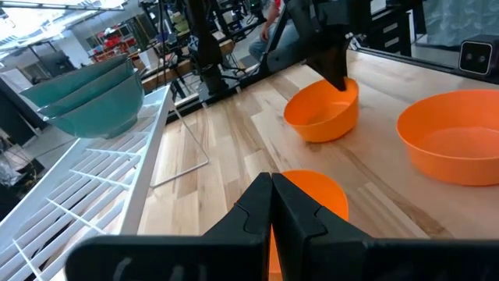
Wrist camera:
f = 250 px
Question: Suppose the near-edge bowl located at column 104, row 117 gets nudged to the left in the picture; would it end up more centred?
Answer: no

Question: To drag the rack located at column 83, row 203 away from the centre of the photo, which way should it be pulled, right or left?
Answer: left

